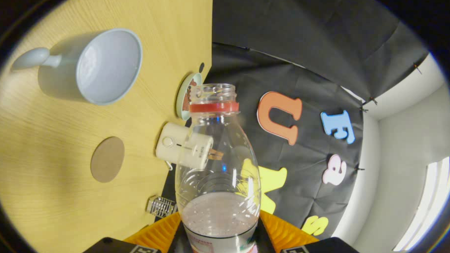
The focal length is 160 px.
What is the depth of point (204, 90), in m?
0.094
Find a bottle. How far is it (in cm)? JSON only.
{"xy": [217, 176], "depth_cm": 9.4}
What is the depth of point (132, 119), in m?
0.326
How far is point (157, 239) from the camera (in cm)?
8.6
